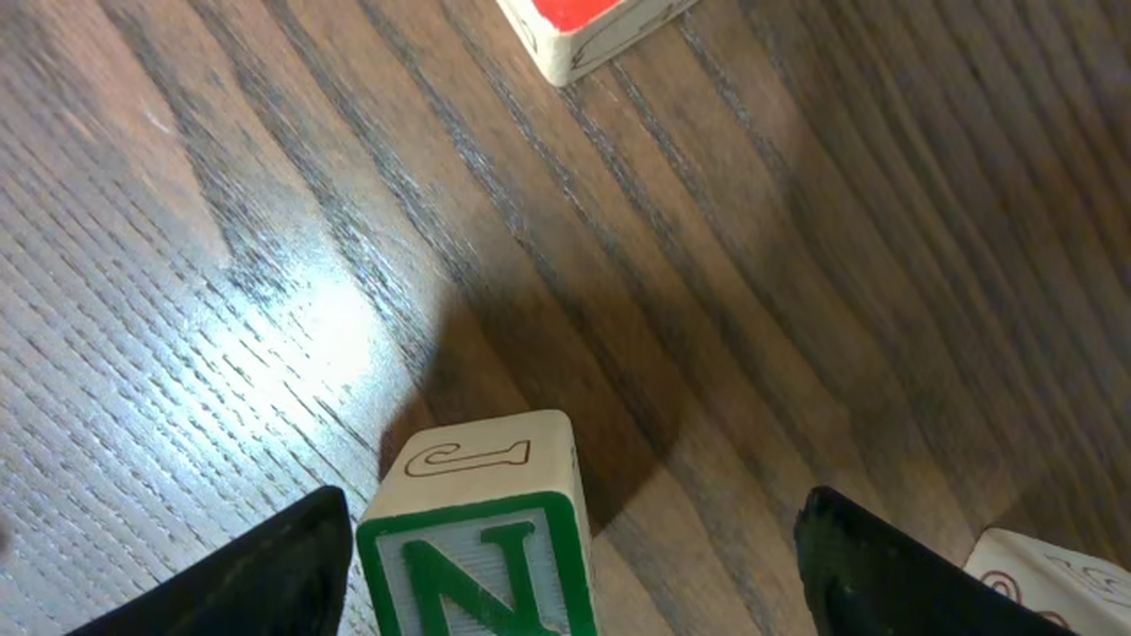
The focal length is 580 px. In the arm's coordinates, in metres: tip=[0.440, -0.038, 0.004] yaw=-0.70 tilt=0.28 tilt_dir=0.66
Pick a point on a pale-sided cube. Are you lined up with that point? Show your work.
Pale-sided cube: pixel (472, 530)
Where the gripper would land: (564, 521)
Offset right in the picture ≈ -0.013 m
Offset up in the picture ≈ 0.009 m
Picture right, in the arm's axes = (cos(yaw), sin(yaw)) = (cos(-0.70), sin(-0.70)) = (0.765, -0.644)
Picture up, in the arm's axes = (-sin(yaw), cos(yaw)) = (0.644, 0.765)
Move = offset right · picture right + offset up · picture up = -0.013 · (0.765, -0.644) + 0.009 · (0.644, 0.765) = (-0.004, 0.015) m
New position = tip + move = (0.440, -0.038) + (-0.004, 0.015) = (0.436, -0.023) m
Length of the move = √((-0.004)² + 0.015²) = 0.016 m
Lined up (within 0.02 m)? 0.016 < 0.02, so yes
